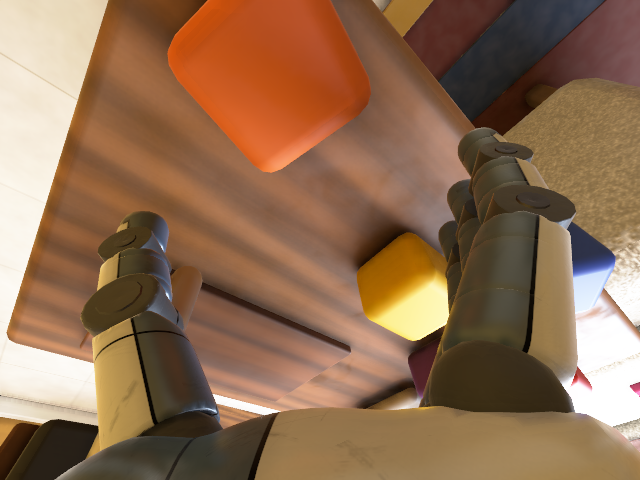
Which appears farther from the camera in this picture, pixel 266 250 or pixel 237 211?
pixel 266 250

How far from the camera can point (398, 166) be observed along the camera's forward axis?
0.578ft

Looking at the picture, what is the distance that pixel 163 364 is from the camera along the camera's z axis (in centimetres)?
6.8

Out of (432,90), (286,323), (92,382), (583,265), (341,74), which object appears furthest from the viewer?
(92,382)

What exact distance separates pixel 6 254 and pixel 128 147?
155.4 cm

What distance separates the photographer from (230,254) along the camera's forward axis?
213mm

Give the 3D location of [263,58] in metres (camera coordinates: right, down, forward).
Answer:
(-0.019, -0.062, 0.096)

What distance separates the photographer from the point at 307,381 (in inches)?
12.85

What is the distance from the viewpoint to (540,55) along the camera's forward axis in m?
0.79

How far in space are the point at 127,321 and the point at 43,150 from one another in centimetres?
122.6

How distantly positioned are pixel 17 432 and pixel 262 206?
0.15m

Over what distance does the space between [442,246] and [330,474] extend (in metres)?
0.13

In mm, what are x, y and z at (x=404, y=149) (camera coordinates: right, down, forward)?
(51, -54, 169)

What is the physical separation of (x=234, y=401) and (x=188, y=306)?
2396 mm

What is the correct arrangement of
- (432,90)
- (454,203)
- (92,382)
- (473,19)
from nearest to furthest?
(454,203), (432,90), (473,19), (92,382)

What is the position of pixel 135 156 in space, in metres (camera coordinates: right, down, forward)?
(-0.106, -0.048, 0.163)

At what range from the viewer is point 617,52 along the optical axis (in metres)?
0.80

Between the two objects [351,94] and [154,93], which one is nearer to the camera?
[351,94]

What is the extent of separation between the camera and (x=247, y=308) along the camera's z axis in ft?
0.79

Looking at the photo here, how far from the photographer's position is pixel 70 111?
0.85 metres

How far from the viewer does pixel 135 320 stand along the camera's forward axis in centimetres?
7.7

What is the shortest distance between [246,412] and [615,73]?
2752 mm
